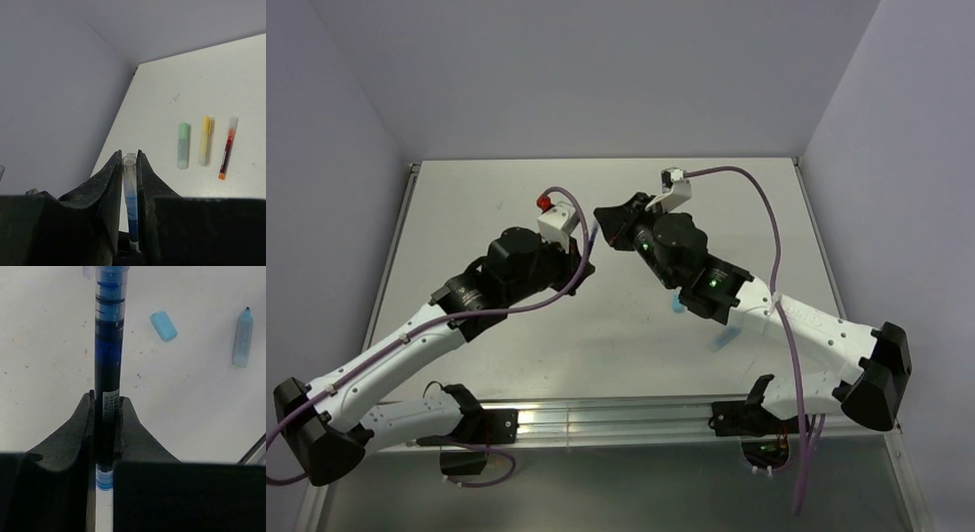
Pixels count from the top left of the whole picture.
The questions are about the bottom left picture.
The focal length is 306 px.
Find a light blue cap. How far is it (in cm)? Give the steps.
Location: (163, 325)
Opposite edges: (156, 312), (172, 339)
Size in the image = sqrt((172 - 156)**2 + (339 - 312)**2) = 31 px
Actual size ~ 4.5 cm
Depth = focal length * actual size / size in the image = 306 * 4.5 / 31 = 44.4 cm
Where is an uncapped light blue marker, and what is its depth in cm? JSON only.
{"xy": [242, 337], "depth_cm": 47.5}
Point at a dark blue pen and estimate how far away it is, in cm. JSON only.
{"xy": [107, 334], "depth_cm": 10.8}
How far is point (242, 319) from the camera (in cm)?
48.1
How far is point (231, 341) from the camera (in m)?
0.474
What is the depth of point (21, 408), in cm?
36.5
